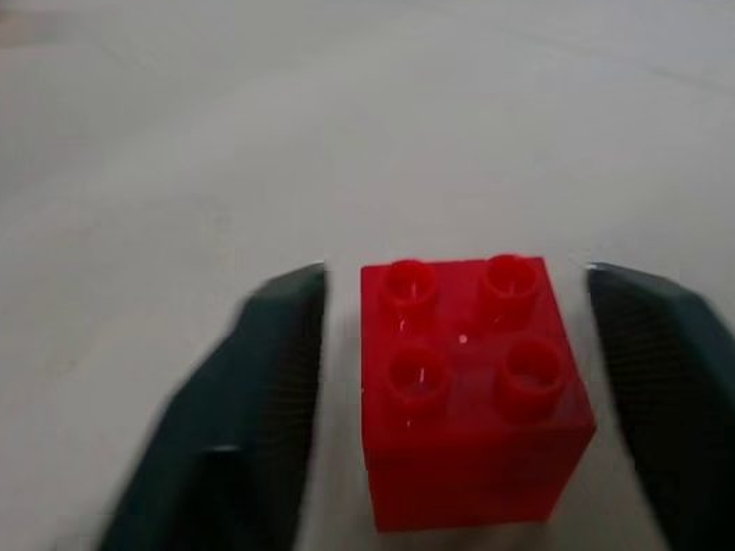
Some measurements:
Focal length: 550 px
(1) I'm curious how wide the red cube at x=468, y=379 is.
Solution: 1.3 inches
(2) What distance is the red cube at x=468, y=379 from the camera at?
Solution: 3.2 inches
